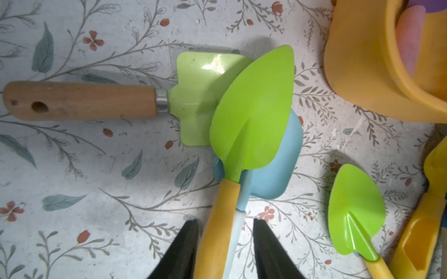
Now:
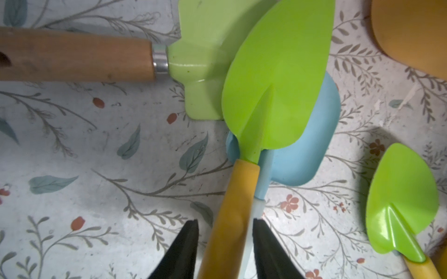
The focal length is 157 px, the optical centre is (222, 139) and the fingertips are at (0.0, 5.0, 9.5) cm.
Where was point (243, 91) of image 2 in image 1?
[226, 126]
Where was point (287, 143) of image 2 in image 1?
[263, 164]
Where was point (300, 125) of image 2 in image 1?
[273, 149]
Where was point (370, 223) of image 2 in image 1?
[333, 228]
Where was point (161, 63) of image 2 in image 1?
[162, 103]
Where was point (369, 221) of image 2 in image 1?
[331, 226]
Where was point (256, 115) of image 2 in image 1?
[237, 143]
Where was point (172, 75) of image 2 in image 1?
[170, 111]
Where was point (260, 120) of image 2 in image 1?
[240, 146]
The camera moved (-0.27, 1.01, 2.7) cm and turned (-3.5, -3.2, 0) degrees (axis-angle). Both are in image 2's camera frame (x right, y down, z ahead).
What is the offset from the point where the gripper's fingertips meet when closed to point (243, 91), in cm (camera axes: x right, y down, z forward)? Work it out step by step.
Same point in image 1: (226, 126)
Lens distortion: small, but non-square pixels can throw off triangulation
Depth by eye ≈ 9.7 cm
Right of the camera ≈ 1.3 cm
Down from the camera ≈ -2.8 cm
From the fingertips = (right, down, depth) − fingertips = (1.3, -2.8, 9.7) − (0.0, 5.0, 9.5) = (1.3, -7.8, 0.2) cm
Between the fingers? no
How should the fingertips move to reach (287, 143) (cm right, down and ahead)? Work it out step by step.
Same point in image 1: (263, 164)
Lens distortion: small
Corrected for the turn = (263, 164) rotated by (3.5, 3.2, 0) degrees = (272, 155)
Shift in x = 272 − 287 = -15 px
Pixels from centre = 272 − 222 = 50 px
Depth = (focal length × move right − pixels from centre × move ahead) ÷ shift = (157 × (-0.27) − 50 × 2.7) ÷ (-15) = (-42.39 − 135) ÷ (-15) = -177.39 ÷ (-15) = 11.8 cm
Right of the camera = (x − centre x) × depth ÷ focal length = (287 − 222) × 11.8 ÷ 157 = 4.9 cm
Down from the camera = (y − centre y) × depth ÷ focal length = (143 − 139) × 11.8 ÷ 157 = 0.3 cm
From the fingertips = (right, down, depth) − fingertips = (4.9, 0.3, 11.8) − (0.0, 5.0, 9.5) = (4.9, -4.7, 2.3) cm
Between the fingers? no
